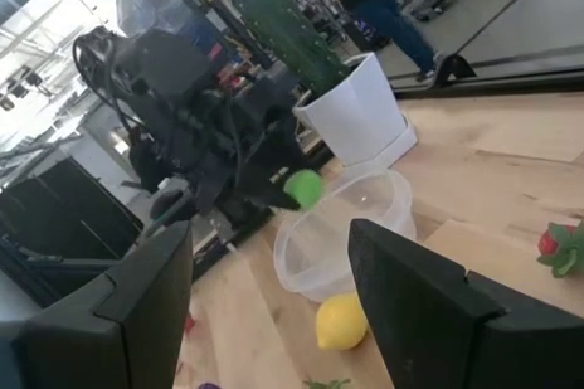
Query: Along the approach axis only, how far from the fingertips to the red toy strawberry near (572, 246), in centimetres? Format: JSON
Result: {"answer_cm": 12.9}
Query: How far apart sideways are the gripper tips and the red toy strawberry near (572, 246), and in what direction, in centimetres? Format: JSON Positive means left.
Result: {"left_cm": -20.7}
